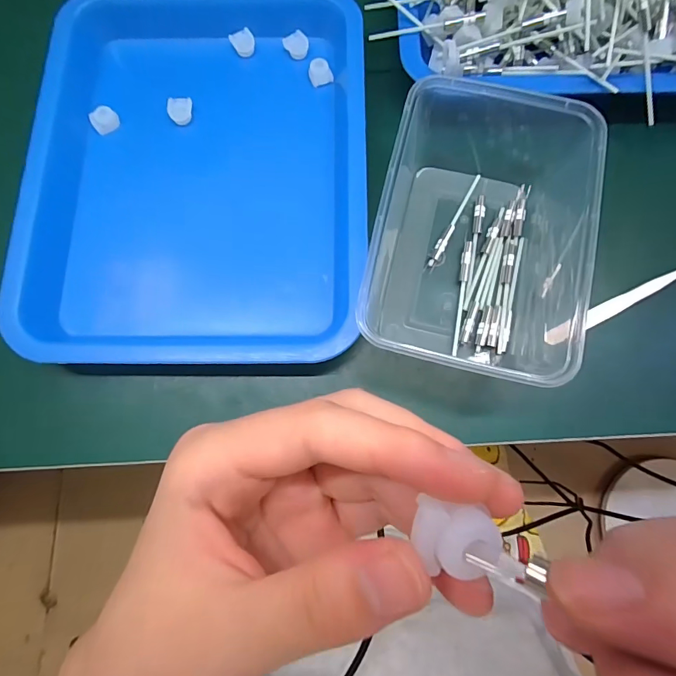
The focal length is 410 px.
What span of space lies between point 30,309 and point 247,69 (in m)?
0.239

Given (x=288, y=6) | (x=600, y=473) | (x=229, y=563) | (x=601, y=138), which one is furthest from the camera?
(x=600, y=473)

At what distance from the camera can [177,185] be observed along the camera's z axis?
1.077 feet

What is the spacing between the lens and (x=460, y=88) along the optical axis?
243 millimetres

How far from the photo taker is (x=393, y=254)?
0.282 metres

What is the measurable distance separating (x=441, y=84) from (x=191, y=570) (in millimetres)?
269

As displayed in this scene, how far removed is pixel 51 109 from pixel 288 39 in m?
0.179

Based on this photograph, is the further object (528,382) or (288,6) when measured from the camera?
(288,6)

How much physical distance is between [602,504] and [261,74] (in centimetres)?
108.9

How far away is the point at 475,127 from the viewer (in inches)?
12.63

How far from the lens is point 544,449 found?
98.1 centimetres

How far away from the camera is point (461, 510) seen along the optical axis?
85mm

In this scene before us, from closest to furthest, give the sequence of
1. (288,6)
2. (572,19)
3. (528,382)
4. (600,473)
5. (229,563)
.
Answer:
1. (229,563)
2. (528,382)
3. (572,19)
4. (288,6)
5. (600,473)

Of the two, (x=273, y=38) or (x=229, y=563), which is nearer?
(x=229, y=563)

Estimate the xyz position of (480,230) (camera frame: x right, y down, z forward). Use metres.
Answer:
(0.098, -0.074, 0.280)

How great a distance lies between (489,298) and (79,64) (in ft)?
1.108

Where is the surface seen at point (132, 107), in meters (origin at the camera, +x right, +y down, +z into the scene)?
(-0.157, -0.177, 0.308)

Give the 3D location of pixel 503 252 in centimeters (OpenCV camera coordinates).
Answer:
(11.2, -5.8, 27.7)

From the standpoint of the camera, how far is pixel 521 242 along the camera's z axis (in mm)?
280

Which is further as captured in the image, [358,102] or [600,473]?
[600,473]

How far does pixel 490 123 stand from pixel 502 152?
35mm

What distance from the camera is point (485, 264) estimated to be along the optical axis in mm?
275

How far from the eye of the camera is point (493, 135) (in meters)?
0.315
